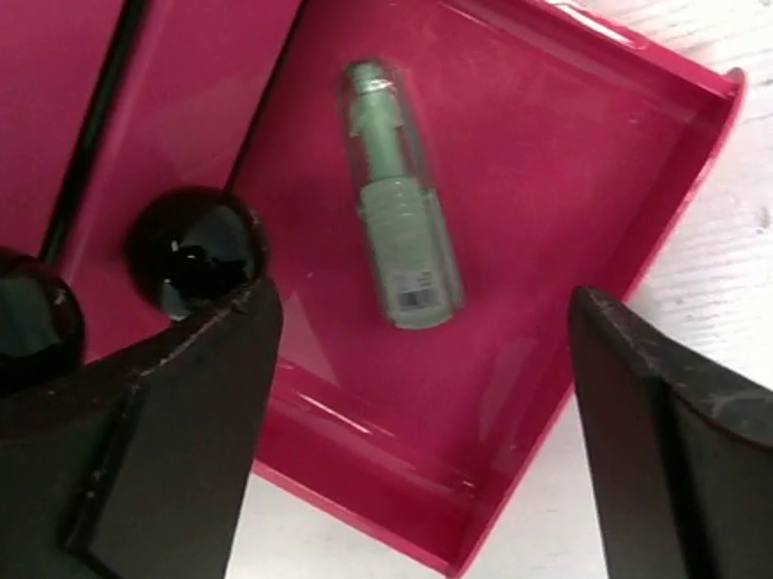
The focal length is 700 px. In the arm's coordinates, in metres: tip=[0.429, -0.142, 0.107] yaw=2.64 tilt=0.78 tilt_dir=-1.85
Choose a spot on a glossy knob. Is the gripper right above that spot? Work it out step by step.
Glossy knob: pixel (198, 242)
Spot straight below the gripper: (484, 242)
Error right in the image: about -0.045 m
Error up in the image: about 0.013 m
Image right, in the arm's axes = (cos(yaw), sin(yaw)) = (cos(2.64), sin(2.64)) = (-0.877, 0.481)
Image up, in the arm's axes = (-sin(yaw), cos(yaw)) = (-0.481, -0.877)
Move = error right * image right + error up * image up = -0.045 * (-0.877, 0.481) + 0.013 * (-0.481, -0.877) = (0.033, -0.033) m
Target = tip + move = (0.429, -0.142) + (0.033, -0.033) = (0.462, -0.175) m
Distance to move = sqrt(0.033^2 + (-0.033)^2) = 0.047 m
Lined up (within 0.02 m)? 0.047 >= 0.02, so no
